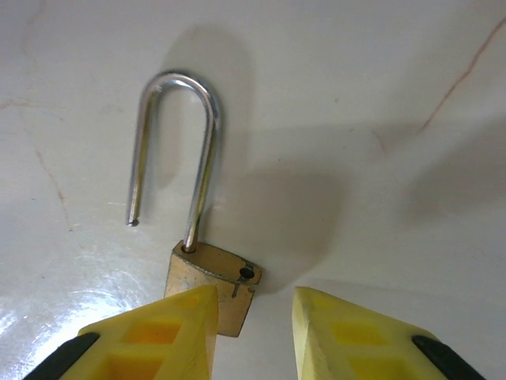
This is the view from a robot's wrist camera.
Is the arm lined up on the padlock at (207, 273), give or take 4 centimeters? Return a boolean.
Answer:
true
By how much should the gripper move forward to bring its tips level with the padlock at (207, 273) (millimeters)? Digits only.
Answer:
5
